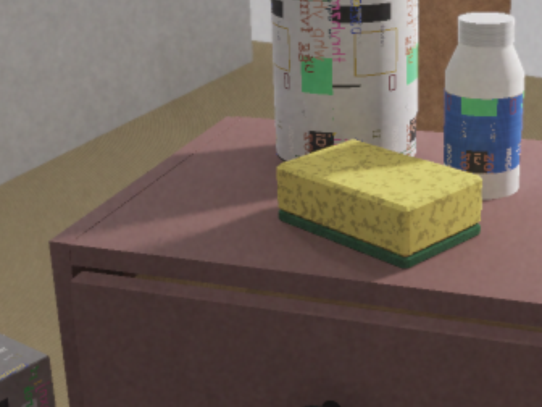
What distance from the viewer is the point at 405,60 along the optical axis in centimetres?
57.0

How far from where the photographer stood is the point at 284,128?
0.592m

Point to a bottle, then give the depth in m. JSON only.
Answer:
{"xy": [484, 104], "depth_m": 0.529}

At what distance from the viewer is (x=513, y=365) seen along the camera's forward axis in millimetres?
436

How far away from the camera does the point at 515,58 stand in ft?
1.745

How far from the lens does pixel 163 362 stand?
0.506m

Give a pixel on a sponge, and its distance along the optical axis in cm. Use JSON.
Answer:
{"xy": [379, 202], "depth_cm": 47.0}

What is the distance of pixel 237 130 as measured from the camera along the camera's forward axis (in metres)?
0.685

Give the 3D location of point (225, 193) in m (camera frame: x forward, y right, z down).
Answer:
(0.574, -0.026, -0.006)

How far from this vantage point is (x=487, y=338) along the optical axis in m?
0.436

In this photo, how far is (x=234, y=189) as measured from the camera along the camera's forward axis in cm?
57.9

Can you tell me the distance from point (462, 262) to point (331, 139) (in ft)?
0.426

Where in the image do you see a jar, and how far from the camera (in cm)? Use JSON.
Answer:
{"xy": [344, 31], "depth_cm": 54.8}

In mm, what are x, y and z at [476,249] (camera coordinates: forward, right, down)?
(489, 101, 23)
